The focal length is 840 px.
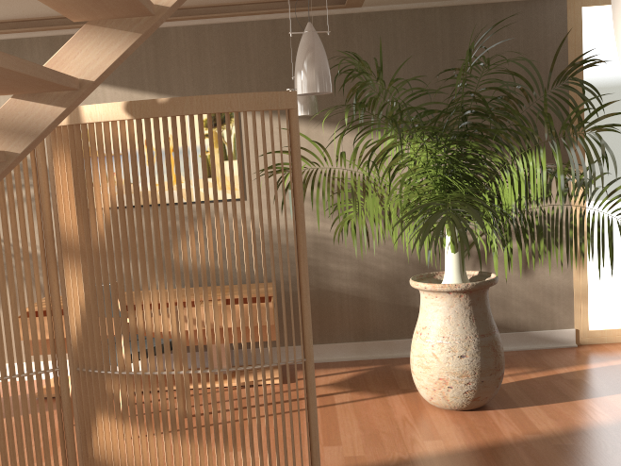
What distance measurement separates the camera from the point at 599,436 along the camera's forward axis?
411 cm

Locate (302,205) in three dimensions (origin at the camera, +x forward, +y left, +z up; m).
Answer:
(2.42, 0.02, 0.08)

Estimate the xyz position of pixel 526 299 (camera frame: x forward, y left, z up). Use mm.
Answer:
(5888, -1502, -465)

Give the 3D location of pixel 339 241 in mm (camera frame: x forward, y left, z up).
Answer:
(5824, -202, -63)

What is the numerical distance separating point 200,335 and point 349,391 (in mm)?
2881

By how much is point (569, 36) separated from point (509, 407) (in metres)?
2.60

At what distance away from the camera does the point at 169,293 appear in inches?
93.1

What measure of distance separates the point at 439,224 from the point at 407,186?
3.21 ft

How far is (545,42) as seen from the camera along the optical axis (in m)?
5.72

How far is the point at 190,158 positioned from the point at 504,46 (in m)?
2.25

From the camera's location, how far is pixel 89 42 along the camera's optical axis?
2.13m

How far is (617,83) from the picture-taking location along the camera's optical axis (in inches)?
227

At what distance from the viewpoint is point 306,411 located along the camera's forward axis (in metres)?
2.46

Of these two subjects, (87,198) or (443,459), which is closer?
(87,198)

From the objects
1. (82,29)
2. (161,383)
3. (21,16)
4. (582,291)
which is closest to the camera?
(82,29)

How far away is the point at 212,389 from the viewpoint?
7.84 ft

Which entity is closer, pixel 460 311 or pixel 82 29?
pixel 82 29

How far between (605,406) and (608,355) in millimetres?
1128

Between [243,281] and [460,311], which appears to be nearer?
[460,311]

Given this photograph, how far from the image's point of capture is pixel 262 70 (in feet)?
18.7

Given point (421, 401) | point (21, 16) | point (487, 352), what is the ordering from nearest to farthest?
point (487, 352)
point (421, 401)
point (21, 16)

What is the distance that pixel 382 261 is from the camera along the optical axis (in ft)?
19.2

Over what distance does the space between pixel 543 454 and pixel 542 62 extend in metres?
2.87
